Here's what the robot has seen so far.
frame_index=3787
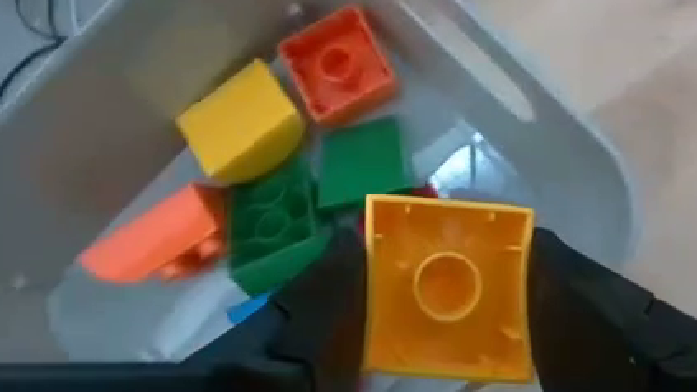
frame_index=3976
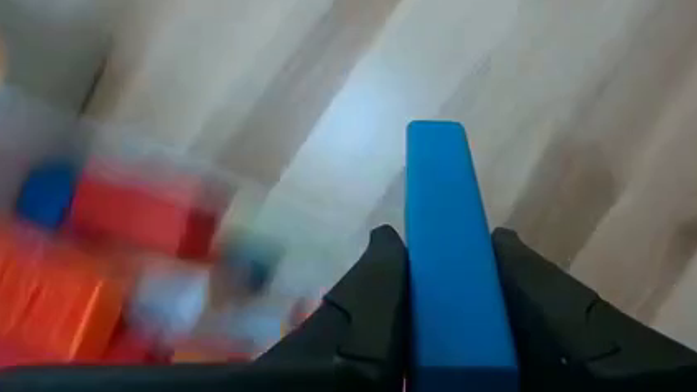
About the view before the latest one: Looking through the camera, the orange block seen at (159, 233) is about 7.4 in away.
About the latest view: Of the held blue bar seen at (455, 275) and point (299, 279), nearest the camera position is the held blue bar seen at (455, 275).
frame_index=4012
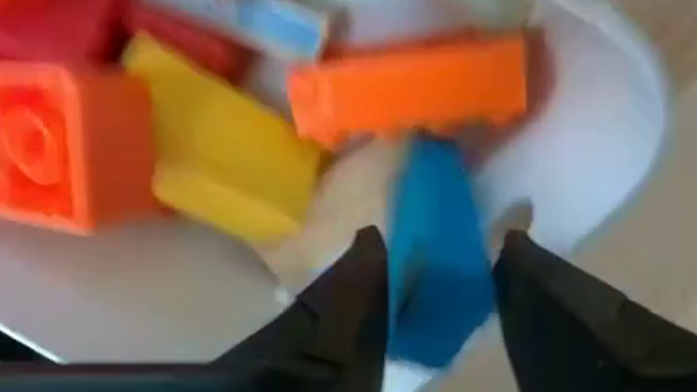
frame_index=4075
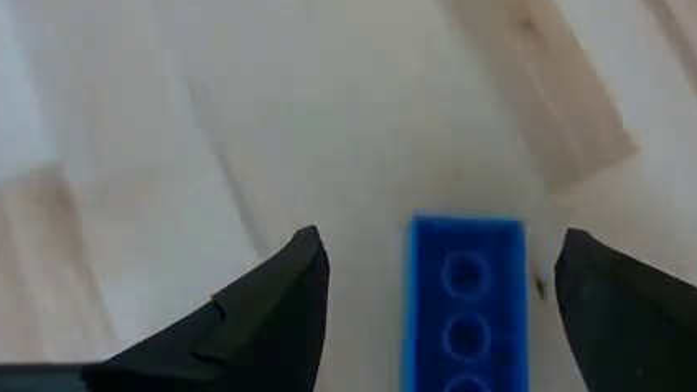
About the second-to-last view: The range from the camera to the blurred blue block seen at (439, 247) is 4.1 in.
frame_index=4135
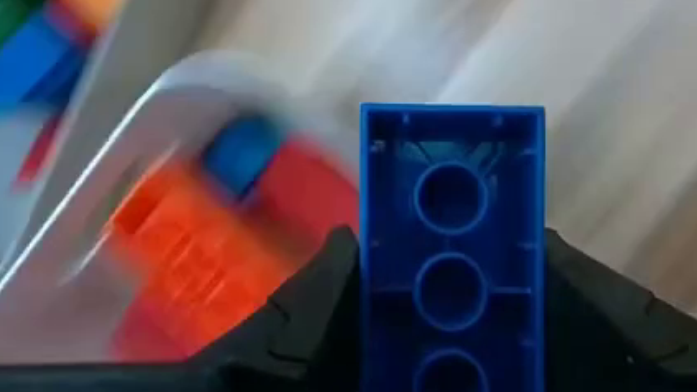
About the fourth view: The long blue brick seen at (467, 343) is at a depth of 5.8 in.
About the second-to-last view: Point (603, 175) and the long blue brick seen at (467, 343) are 3.2 in apart.
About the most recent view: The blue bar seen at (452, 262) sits 3.6 in from the camera.
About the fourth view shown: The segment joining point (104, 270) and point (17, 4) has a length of 3.8 in.
